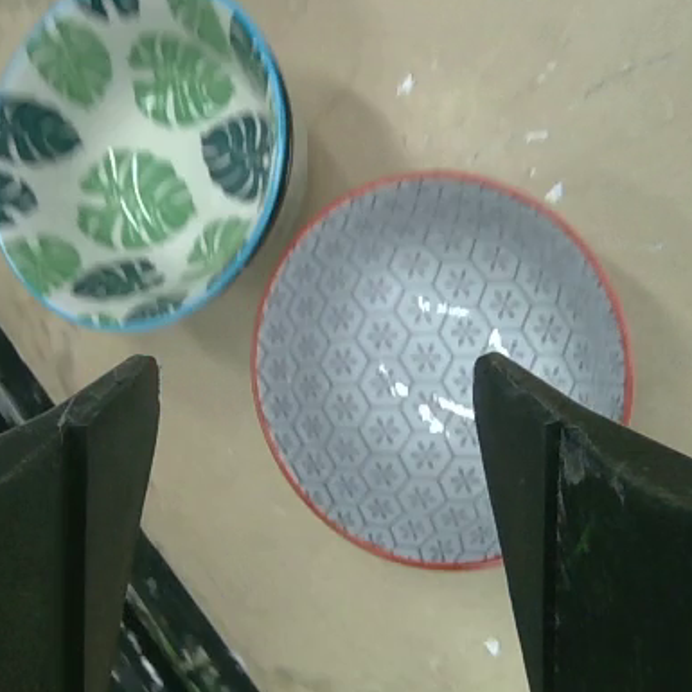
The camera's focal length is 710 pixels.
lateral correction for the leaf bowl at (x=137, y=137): Left 7 cm
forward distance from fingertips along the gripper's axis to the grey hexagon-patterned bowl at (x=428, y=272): 7 cm
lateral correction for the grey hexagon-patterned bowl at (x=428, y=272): Right
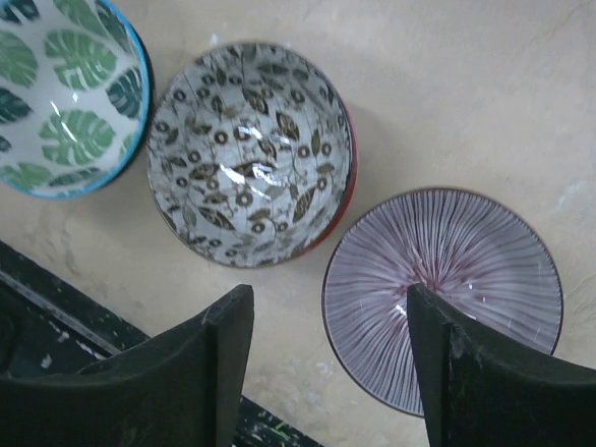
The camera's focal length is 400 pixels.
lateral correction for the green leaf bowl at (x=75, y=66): Left 17 cm
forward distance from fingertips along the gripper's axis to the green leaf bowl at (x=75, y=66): 18 cm
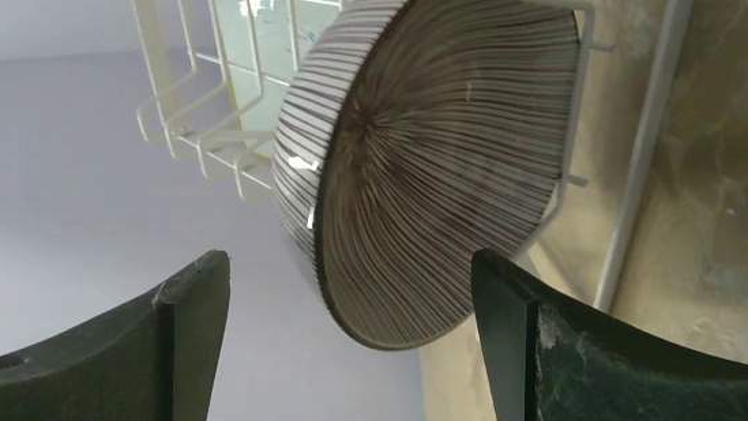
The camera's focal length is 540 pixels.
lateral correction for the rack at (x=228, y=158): Left 8 cm
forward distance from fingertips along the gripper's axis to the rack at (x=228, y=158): 15 cm
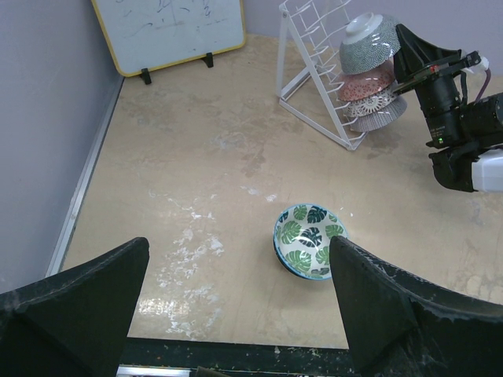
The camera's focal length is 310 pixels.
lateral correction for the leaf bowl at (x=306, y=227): Right 10 cm
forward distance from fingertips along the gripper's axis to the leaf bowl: 22 cm
